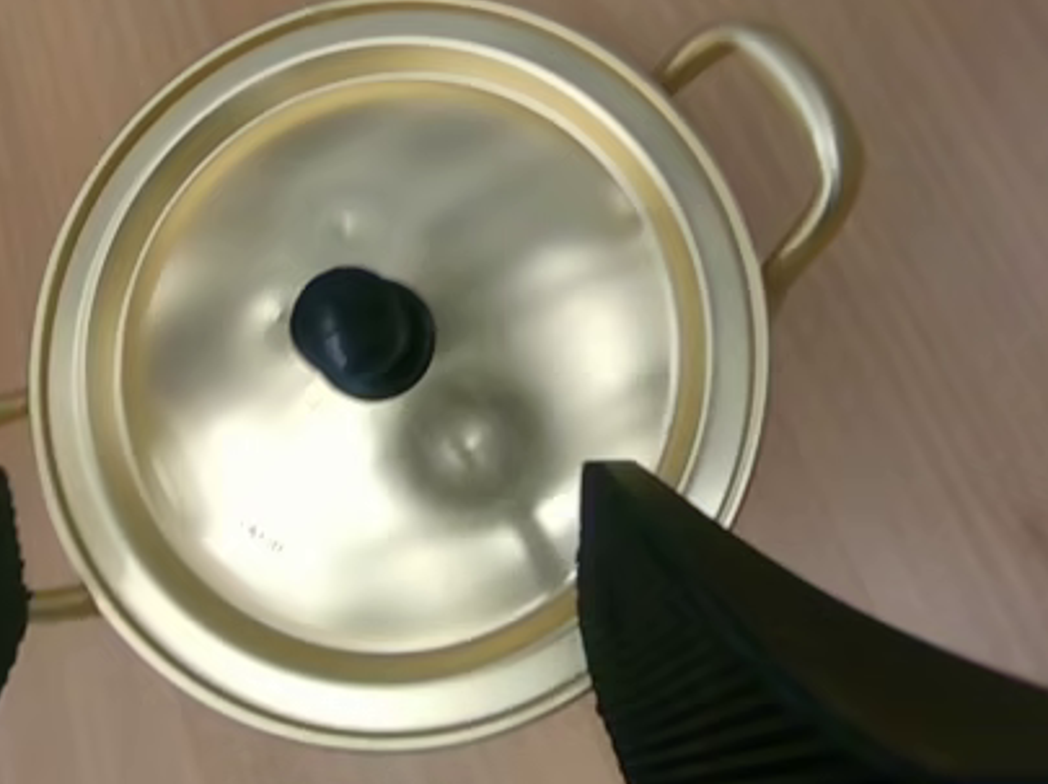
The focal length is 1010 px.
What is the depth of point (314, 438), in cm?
23.3
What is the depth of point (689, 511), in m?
0.099
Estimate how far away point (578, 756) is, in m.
0.267
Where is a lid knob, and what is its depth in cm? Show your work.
Location: (363, 327)
Opposite edges: (312, 283), (417, 378)
Size in pixels = sqrt((417 - 312)^2 + (378 - 283)^2) = 142 px
Actual size ≈ 3.0 cm
Depth = focal length * actual size / size in pixels = 1010 * 3.0 / 142 = 21.3 cm
